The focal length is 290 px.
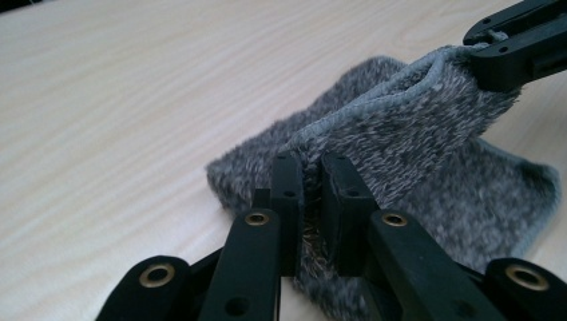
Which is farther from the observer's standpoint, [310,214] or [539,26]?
[539,26]

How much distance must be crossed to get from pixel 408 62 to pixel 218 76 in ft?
0.530

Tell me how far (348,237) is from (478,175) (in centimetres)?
13.7

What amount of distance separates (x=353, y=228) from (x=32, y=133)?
238 millimetres

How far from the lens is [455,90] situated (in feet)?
0.350

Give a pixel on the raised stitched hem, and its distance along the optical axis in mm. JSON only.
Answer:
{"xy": [373, 106], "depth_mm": 95}

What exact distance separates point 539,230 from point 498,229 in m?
0.028

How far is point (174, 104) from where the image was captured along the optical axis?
0.219 metres

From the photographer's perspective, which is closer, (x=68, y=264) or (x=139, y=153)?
(x=68, y=264)

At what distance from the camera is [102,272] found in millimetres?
143

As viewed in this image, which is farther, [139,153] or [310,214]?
[139,153]

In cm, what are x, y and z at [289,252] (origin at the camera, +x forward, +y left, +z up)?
(7.7, -0.2, -2.5)

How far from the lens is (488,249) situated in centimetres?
13.1

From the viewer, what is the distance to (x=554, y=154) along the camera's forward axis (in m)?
0.181

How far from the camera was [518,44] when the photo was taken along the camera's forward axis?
0.115 m

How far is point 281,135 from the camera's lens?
17.3 centimetres

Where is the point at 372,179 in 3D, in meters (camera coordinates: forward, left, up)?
(0.107, -0.033, -0.007)

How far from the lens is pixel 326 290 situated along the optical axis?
4.33 inches
